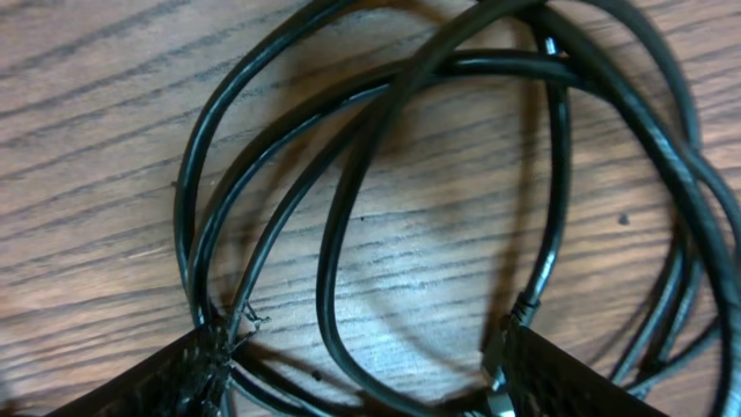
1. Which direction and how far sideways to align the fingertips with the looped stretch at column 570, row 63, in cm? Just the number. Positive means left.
-4.9
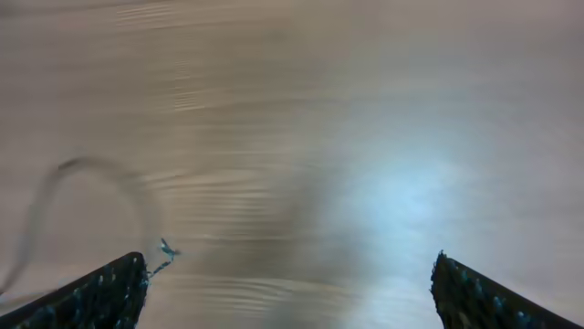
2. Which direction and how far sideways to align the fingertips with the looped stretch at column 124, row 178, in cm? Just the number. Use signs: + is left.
21.7
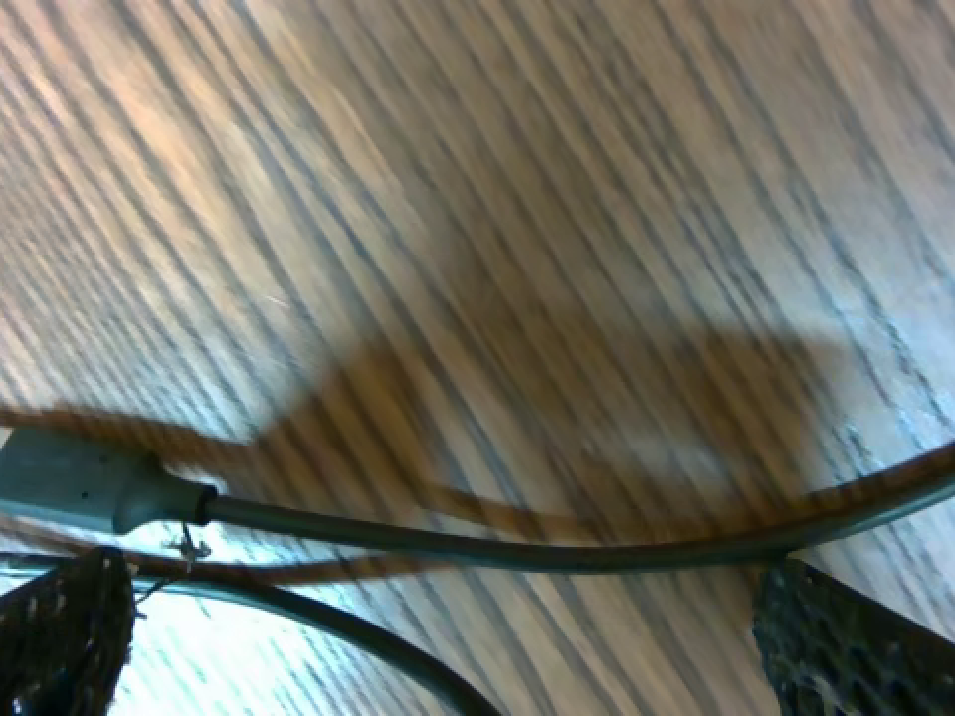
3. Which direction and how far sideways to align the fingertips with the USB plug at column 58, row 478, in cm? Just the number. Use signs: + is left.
6.6
